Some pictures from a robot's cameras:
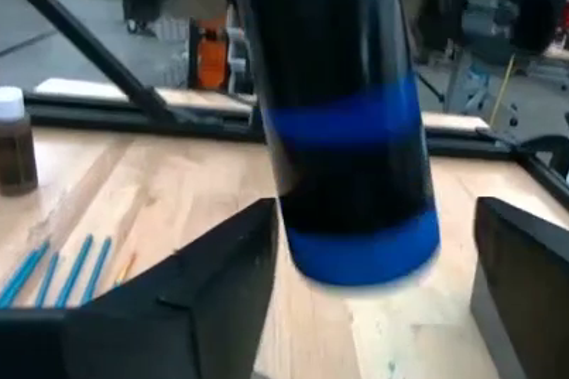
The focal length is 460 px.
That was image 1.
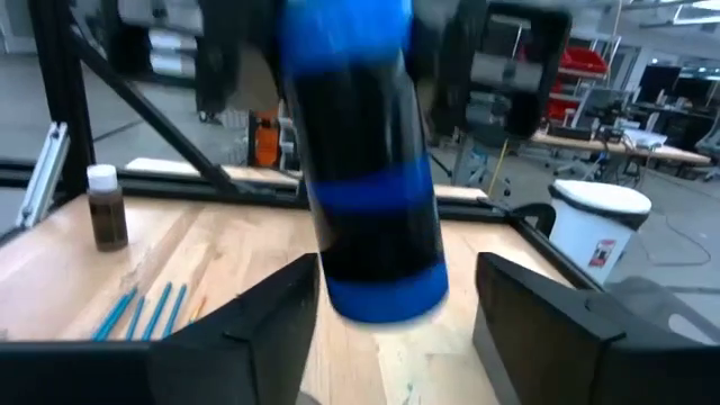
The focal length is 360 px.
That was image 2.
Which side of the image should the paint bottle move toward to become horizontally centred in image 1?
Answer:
right
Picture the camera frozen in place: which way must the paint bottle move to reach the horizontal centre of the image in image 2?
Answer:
right
